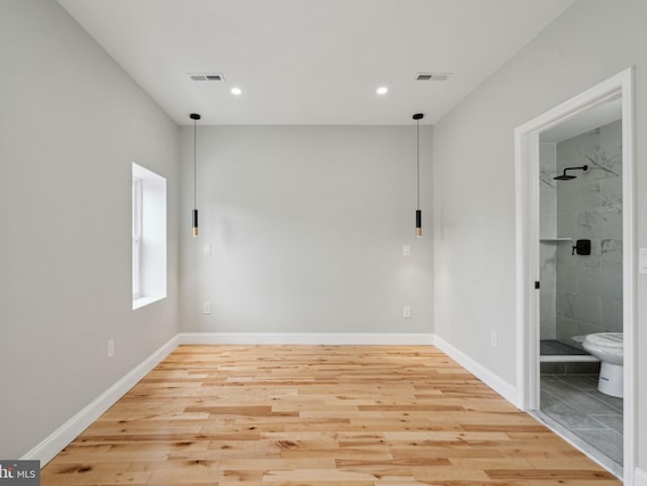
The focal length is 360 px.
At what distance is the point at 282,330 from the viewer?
4382 millimetres

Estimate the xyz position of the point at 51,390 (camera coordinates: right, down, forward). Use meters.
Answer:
(-1.57, 0.85, 2.08)

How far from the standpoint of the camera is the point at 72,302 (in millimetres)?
2285

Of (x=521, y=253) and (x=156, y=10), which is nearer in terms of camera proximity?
(x=156, y=10)

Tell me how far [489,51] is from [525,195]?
3.65 feet

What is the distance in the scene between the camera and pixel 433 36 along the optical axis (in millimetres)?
2492

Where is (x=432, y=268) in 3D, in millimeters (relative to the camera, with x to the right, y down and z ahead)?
(1342, 307, 4404)

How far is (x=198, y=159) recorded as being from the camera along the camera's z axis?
4363mm

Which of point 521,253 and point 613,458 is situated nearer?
point 613,458

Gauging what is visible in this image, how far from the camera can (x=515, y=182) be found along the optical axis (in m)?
2.71

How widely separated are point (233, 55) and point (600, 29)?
2335 millimetres

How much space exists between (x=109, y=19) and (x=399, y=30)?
6.20 ft

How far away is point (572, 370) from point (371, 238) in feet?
7.93

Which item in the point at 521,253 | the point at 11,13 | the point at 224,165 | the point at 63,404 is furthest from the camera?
the point at 224,165

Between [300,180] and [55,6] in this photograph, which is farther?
[300,180]

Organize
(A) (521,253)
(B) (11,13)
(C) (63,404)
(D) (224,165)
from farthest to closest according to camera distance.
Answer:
1. (D) (224,165)
2. (A) (521,253)
3. (C) (63,404)
4. (B) (11,13)

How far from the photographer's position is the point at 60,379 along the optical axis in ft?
7.10

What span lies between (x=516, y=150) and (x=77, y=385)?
136 inches

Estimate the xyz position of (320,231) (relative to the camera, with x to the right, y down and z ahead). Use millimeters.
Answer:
(-41, -139, 4383)

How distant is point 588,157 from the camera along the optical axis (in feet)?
13.1

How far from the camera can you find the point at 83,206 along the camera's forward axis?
241 cm

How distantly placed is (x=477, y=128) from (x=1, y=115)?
3385 mm

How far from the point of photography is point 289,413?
2624 mm
